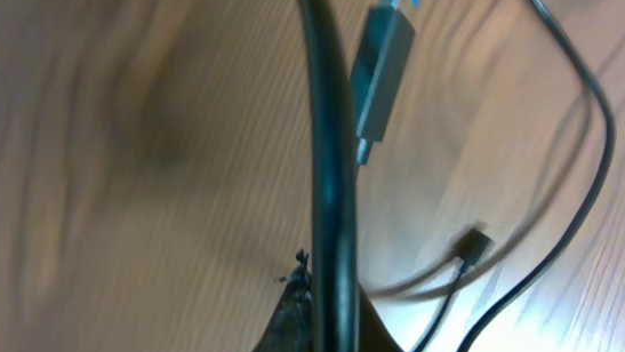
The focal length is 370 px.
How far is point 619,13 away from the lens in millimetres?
229

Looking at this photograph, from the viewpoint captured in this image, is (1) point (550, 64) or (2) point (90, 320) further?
(1) point (550, 64)

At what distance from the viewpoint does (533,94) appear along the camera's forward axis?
0.731 ft

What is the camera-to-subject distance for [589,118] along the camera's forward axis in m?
0.224

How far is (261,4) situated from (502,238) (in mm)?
199

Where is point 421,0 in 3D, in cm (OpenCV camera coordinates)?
(6.6, -10.7, 22.4)

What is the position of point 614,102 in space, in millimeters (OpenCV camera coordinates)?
(185, -45, 225)

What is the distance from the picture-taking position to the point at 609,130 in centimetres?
22.3

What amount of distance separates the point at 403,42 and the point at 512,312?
0.558 ft

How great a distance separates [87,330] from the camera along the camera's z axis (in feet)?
0.666

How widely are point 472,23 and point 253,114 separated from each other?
0.475 feet

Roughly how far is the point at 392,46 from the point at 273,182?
0.108m

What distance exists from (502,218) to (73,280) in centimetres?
24.6

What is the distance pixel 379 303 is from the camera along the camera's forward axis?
0.210 metres

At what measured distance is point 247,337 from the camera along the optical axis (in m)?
0.206

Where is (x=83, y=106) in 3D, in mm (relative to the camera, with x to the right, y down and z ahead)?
(-132, -40, 211)

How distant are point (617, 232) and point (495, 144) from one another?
0.089 metres

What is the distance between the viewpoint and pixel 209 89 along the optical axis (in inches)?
8.45

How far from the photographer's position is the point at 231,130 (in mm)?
214
